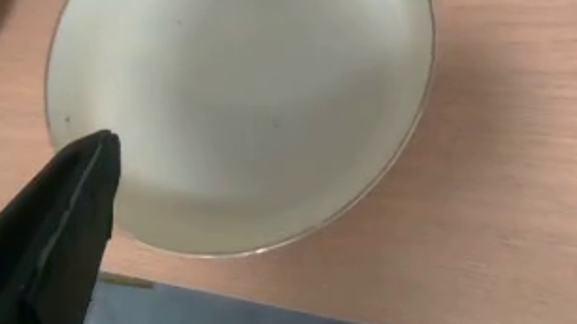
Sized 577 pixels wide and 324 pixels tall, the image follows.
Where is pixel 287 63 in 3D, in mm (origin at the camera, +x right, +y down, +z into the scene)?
(0, -39, 246)

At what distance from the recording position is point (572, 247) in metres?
0.201

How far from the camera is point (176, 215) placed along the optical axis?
235mm

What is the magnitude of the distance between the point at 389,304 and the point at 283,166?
0.067 meters

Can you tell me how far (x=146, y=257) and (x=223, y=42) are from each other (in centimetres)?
9.2

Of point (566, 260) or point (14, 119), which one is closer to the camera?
point (566, 260)

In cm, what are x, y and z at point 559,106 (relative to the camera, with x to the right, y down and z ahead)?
(9.7, -2.0, 21.7)

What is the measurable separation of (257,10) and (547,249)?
0.475ft

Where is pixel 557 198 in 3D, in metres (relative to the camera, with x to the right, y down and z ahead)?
(0.092, 0.013, 0.207)

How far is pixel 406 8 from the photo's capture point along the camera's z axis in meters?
0.224

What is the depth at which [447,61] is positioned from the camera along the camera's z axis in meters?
0.235

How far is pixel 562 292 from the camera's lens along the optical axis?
0.647ft

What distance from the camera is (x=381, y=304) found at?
8.34 inches

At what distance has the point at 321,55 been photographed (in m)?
0.242

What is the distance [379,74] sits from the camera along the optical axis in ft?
0.759

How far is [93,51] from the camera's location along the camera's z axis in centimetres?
25.0

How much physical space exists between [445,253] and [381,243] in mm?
23

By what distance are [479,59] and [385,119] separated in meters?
0.043

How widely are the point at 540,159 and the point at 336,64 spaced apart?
0.083 m
